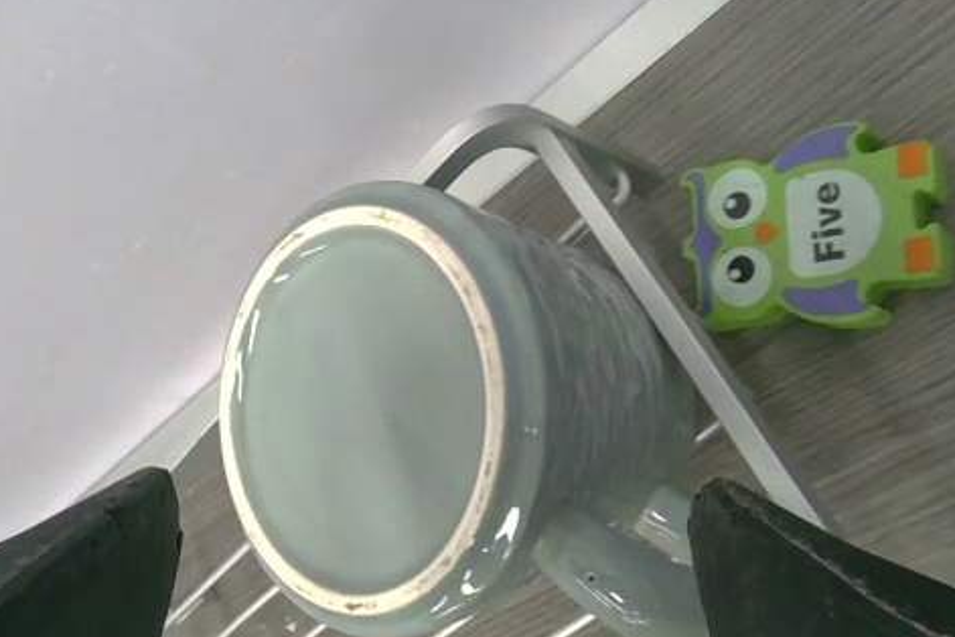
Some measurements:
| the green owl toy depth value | 239 mm |
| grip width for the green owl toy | 65 mm |
